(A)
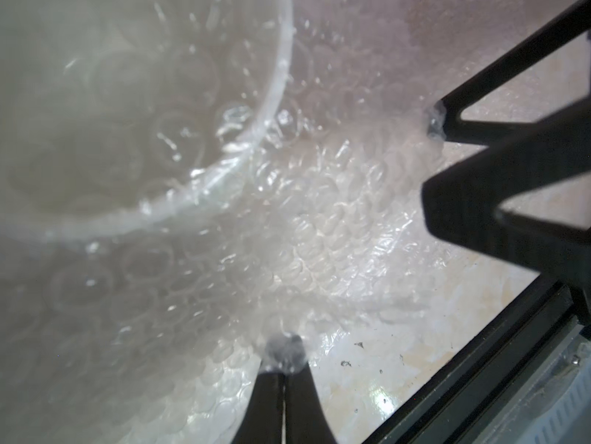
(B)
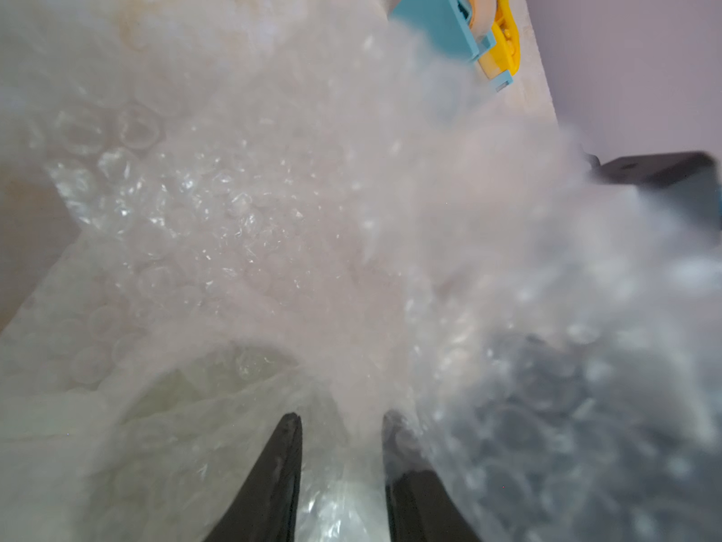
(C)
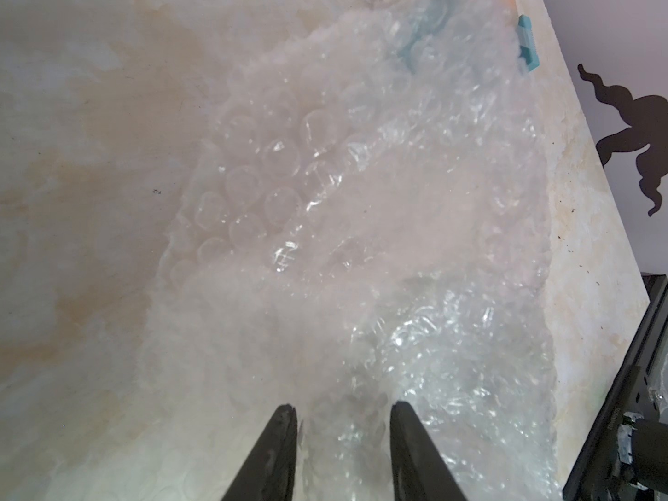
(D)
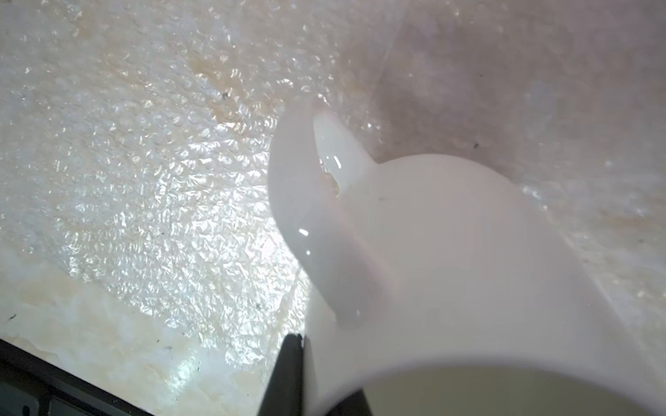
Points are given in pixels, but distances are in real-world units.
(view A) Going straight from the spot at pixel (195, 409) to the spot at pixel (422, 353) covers 153 mm.
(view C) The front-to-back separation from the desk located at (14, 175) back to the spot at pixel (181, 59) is 39 mm.
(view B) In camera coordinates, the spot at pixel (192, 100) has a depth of 174 mm.
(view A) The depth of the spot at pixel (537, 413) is 230 mm.
